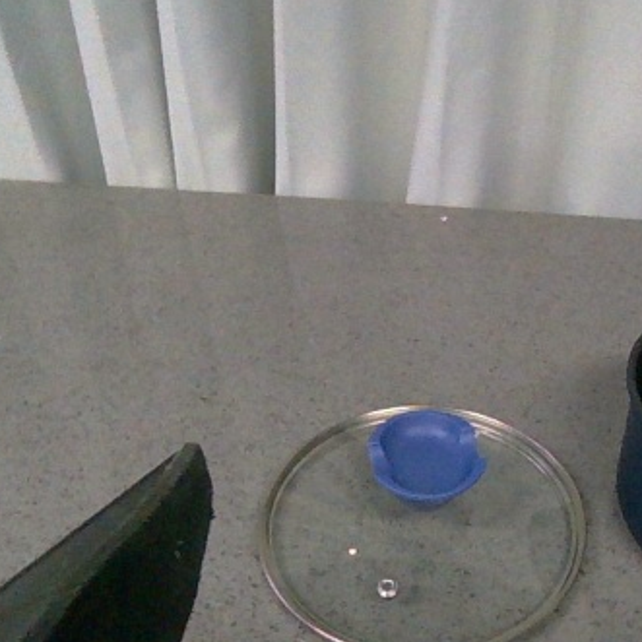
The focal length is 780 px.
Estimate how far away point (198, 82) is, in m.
0.687
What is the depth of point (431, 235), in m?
0.702
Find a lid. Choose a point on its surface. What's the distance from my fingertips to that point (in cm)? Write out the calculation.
Where the fingertips would meet: pixel (506, 477), depth ~ 10.2 cm
Lid: pixel (404, 578), depth ~ 37.9 cm
Ahead = object depth - fingertip depth = 37.9 - 10.2 = 27.7 cm
Right of the fingertips ~ -2.5 cm
Down from the fingertips ~ 10.8 cm
Total distance = sqrt(ahead**2 + right**2 + down**2) = sqrt(27.7**2 + (-2.5)**2 + 10.8**2) = 29.8 cm
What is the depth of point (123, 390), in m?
0.503
